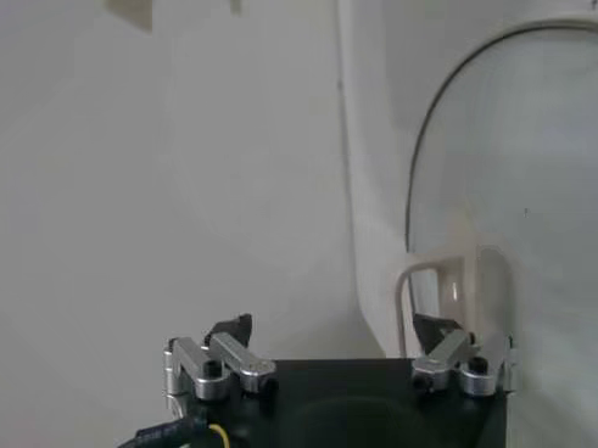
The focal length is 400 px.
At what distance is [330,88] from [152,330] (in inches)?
17.66

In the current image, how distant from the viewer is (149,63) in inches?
20.49

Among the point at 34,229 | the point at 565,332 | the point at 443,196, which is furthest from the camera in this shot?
the point at 34,229

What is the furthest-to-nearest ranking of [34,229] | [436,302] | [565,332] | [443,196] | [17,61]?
[34,229] → [17,61] → [436,302] → [443,196] → [565,332]

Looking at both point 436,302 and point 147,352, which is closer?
point 436,302

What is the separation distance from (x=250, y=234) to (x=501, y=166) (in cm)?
42.8

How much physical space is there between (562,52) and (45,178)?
0.592 m

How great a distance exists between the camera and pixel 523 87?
0.609 ft

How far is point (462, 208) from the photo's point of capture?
0.256 metres

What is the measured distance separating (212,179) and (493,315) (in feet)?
1.398

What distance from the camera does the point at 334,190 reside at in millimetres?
593

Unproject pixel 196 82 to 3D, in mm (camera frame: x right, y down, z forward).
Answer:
(-134, -186, 532)

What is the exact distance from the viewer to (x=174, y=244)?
23.21 inches

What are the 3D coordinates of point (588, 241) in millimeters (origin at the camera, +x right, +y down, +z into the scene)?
(119, 7, 161)

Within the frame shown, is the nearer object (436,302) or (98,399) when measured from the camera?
(436,302)

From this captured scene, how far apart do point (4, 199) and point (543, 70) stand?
2.073 ft

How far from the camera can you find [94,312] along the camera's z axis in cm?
60.7

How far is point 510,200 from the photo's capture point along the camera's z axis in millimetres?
206

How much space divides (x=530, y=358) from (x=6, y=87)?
62.5cm

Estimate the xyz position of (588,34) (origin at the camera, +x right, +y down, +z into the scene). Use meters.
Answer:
(0.108, -0.071, 0.147)

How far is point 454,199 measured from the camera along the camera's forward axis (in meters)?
0.266

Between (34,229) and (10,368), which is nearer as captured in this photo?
(34,229)

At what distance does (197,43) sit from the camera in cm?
52.0
